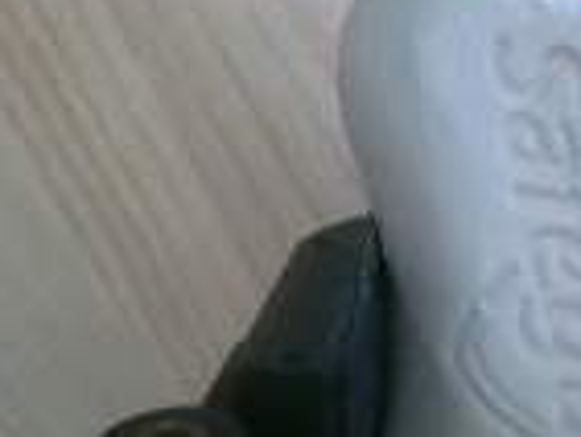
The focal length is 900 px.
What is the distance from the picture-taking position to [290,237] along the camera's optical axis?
170 millimetres

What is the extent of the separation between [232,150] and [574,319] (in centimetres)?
10.4

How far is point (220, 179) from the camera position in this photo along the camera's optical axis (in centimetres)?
17.4

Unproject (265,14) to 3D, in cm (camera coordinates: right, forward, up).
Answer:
(-0.4, 18.1, 4.0)

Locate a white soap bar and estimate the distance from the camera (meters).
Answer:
(578, 307), 0.080 meters

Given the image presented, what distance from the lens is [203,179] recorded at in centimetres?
17.4

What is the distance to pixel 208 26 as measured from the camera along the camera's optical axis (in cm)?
18.2

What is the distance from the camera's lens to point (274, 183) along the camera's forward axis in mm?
172

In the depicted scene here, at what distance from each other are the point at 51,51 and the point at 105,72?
1.1cm

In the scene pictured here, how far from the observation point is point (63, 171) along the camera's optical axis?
6.99 inches

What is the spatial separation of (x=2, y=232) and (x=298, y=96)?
58mm

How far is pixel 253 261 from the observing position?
0.169 meters

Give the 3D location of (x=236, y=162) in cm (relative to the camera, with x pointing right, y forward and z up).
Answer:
(-0.9, 17.4, 1.0)

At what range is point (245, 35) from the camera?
18.1cm

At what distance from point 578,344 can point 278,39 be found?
114 millimetres
